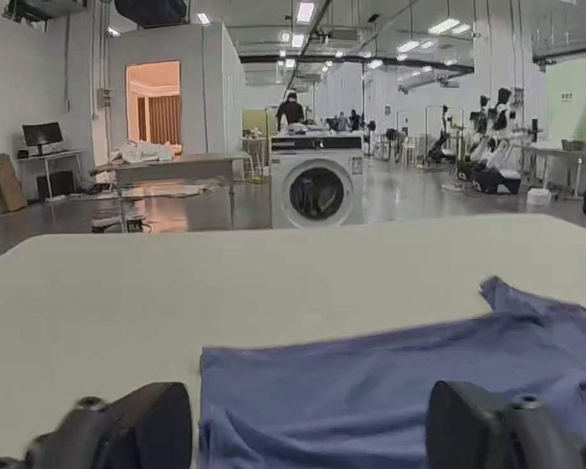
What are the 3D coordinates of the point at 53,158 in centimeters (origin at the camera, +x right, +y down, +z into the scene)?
(-422.6, -129.5, 543.3)

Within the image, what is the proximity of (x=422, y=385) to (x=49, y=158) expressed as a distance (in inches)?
251.01

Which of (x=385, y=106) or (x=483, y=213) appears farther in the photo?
(x=385, y=106)

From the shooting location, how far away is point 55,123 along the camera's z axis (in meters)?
5.249

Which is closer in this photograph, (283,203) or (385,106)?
(283,203)

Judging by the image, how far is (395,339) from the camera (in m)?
0.526

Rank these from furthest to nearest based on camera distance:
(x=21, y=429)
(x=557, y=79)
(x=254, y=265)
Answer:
(x=557, y=79) > (x=254, y=265) > (x=21, y=429)

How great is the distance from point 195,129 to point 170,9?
2.395 m

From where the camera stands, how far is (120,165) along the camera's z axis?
208.4 cm

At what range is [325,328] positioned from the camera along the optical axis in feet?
1.931

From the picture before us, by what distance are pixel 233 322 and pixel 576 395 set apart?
0.542 meters

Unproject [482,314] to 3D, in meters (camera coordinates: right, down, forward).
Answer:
(0.342, 0.148, 0.591)

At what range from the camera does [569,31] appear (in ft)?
24.003

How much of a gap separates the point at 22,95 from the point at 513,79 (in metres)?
9.223

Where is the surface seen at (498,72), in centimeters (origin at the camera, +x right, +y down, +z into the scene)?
(415.2, -327.3, 611.6)

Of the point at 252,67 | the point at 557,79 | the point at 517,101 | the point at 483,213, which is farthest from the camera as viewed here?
the point at 252,67

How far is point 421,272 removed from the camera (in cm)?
79.4

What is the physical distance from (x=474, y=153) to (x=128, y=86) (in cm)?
664.8

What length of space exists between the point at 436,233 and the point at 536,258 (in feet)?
1.071

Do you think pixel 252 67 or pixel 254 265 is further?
pixel 252 67

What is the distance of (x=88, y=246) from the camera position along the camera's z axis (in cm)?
102.3

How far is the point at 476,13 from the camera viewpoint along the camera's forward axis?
6169mm

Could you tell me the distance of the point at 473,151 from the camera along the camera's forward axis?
219.74 inches
